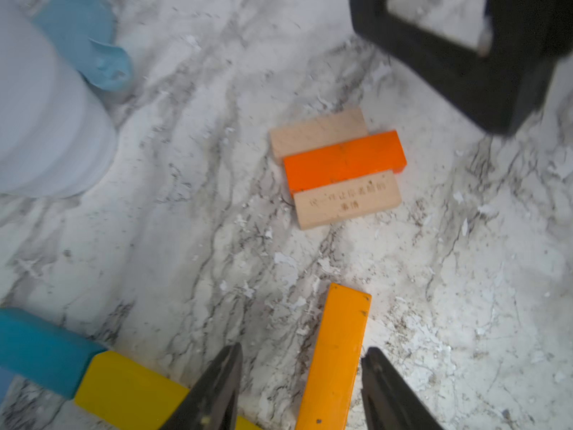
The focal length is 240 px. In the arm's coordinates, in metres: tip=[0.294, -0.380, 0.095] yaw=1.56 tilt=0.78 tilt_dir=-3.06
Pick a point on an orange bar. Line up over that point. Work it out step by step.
Orange bar: at (340, 345)
Going straight down, the gripper lands at: (307, 331)
Gap right in the picture ≈ 0.021 m
Gap up in the picture ≈ -0.006 m
Picture right, in the arm's axes = (cos(yaw), sin(yaw)) = (cos(1.56), sin(1.56)) = (0.011, 1.000)
Picture up, in the arm's axes = (-sin(yaw), cos(yaw)) = (-1.000, 0.011)
Move = gap right × picture right + gap up × picture up = 0.021 × (0.011, 1.000) + (-0.006) × (-1.000, 0.011) = (0.006, 0.021) m
Target = tip + move = (0.294, -0.380) + (0.006, 0.021) = (0.300, -0.359) m
Distance to move = √(0.006² + 0.021²) = 0.022 m
Already lined up (within 0.02 m)? 0.022 ≥ 0.02, so no
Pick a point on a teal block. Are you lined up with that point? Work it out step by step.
Teal block: at (32, 350)
Going straight down, the gripper lands at: (307, 331)
Gap right in the picture ≈ -0.191 m
Gap up in the picture ≈ -0.011 m
Picture right, in the arm's axes = (cos(yaw), sin(yaw)) = (cos(1.56), sin(1.56)) = (0.011, 1.000)
Picture up, in the arm's axes = (-sin(yaw), cos(yaw)) = (-1.000, 0.011)
Move = gap right × picture right + gap up × picture up = -0.191 × (0.011, 1.000) + (-0.011) × (-1.000, 0.011) = (0.009, -0.191) m
Target = tip + move = (0.294, -0.380) + (0.009, -0.191) = (0.303, -0.571) m
Distance to move = √(0.009² + (-0.191)²) = 0.191 m
Lined up (within 0.02 m)? 0.191 ≥ 0.02, so no
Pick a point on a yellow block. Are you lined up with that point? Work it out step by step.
Yellow block: at (128, 390)
Going straight down, the gripper lands at: (307, 331)
Gap right in the picture ≈ -0.113 m
Gap up in the picture ≈ -0.031 m
Picture right, in the arm's axes = (cos(yaw), sin(yaw)) = (cos(1.56), sin(1.56)) = (0.011, 1.000)
Picture up, in the arm's axes = (-sin(yaw), cos(yaw)) = (-1.000, 0.011)
Move = gap right × picture right + gap up × picture up = -0.113 × (0.011, 1.000) + (-0.031) × (-1.000, 0.011) = (0.030, -0.113) m
Target = tip + move = (0.294, -0.380) + (0.030, -0.113) = (0.324, -0.493) m
Distance to move = √(0.030² + (-0.113)²) = 0.117 m
Lined up (within 0.02 m)? 0.117 ≥ 0.02, so no
